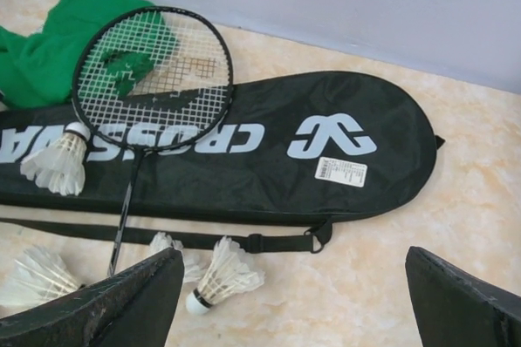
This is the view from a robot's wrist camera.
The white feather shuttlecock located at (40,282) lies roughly 34 cm from the fingertips.
